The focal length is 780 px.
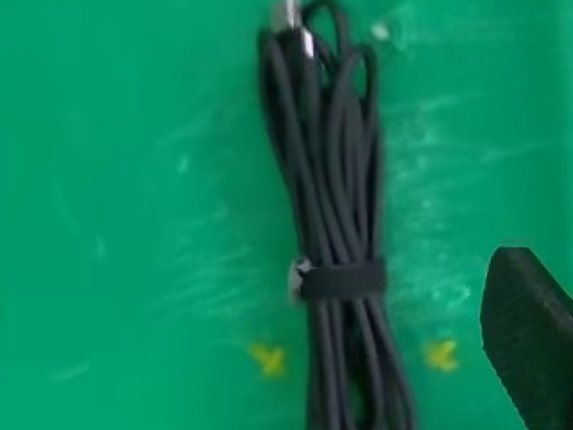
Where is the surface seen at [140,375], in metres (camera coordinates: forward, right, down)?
(0.316, -0.061, 0.066)

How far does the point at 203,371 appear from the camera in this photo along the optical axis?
311 mm

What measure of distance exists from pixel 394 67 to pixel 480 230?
6.5cm

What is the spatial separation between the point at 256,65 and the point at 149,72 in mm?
41

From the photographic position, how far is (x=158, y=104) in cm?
29.3

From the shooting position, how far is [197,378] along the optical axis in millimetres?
313

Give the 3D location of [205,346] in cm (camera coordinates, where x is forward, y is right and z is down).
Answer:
(30.9, -3.3, 5.3)

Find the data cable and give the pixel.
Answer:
(344,301)

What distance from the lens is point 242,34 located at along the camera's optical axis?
0.283 meters

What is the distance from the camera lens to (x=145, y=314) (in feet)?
1.018

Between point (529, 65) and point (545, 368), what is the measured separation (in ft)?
0.521

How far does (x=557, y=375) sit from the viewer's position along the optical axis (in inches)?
5.17

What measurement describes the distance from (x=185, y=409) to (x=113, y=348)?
1.52 inches

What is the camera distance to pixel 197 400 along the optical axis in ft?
1.030

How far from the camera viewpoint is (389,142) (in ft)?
0.930
